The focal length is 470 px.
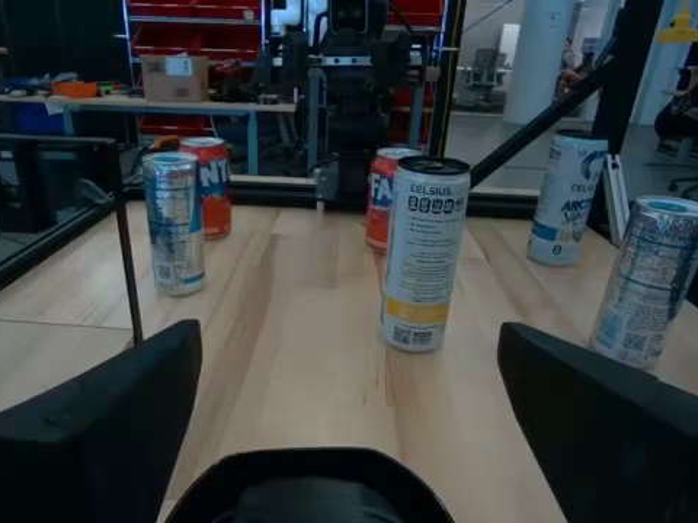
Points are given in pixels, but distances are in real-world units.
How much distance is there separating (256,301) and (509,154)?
1.532 feet

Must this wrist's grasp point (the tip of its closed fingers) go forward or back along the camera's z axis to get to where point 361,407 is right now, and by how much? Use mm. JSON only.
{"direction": "forward", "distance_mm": 231}

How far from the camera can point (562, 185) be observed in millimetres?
558

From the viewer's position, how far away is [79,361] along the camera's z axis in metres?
0.292

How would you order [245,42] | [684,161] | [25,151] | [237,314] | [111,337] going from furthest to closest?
[684,161] → [245,42] → [25,151] → [237,314] → [111,337]

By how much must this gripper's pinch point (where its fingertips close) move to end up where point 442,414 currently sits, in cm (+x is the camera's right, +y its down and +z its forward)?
(6.3, 8.9, 22.9)

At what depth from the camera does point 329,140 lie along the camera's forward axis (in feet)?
2.350

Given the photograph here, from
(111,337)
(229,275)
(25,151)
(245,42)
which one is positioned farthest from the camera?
(245,42)

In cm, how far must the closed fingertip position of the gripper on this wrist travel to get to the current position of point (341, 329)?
32.7

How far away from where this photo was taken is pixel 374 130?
2.266 feet

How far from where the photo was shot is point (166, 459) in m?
0.081

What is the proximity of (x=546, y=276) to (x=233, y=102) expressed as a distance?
93.77 inches

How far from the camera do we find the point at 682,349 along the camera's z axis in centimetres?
44.0

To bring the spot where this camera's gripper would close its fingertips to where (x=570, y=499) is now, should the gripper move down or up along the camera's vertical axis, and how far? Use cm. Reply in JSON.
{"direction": "down", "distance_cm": 2.3}

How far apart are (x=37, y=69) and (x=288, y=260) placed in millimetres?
4214

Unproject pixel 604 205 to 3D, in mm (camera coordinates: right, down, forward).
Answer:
(381, -84, 728)

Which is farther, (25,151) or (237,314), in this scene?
(25,151)

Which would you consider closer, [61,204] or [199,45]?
[61,204]

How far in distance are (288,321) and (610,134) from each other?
1.829 ft

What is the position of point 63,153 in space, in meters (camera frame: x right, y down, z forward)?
(-1.613, -0.612, 2.547)

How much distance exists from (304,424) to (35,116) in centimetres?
350.0

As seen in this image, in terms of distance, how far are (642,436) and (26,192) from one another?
10.384ft

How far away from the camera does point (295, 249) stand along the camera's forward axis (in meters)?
0.596

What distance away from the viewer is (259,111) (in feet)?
8.697

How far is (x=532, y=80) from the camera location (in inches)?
188.38

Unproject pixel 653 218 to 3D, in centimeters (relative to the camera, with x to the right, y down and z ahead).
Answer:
(23.1, -3.3, 37.0)

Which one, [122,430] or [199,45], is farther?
[199,45]
